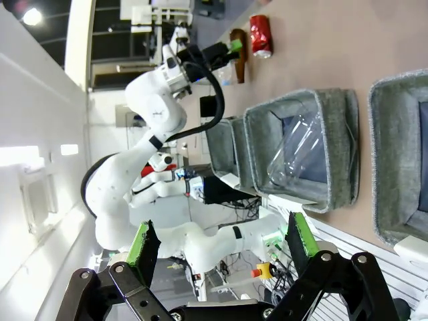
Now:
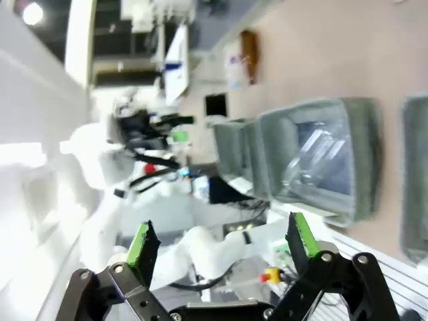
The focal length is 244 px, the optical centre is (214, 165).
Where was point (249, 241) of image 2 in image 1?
[239, 236]
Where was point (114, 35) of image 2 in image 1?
[113, 35]
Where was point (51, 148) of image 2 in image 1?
[49, 151]
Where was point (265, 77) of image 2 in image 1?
[253, 75]
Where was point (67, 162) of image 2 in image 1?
[66, 165]
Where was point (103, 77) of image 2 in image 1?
[103, 78]
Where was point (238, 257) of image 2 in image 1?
[229, 252]
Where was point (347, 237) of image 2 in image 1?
[328, 225]
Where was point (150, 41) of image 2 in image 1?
[149, 41]
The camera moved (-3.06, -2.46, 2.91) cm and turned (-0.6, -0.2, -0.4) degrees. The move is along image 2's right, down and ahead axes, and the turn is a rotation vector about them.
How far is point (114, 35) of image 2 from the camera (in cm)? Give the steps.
Match in image 1: (113, 35)
Lens distortion: too large to triangulate
Estimated depth ≈ 422.1 cm
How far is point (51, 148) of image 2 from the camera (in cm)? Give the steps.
Match in image 1: (49, 151)
Lens distortion: too large to triangulate
Estimated depth ≈ 274.7 cm
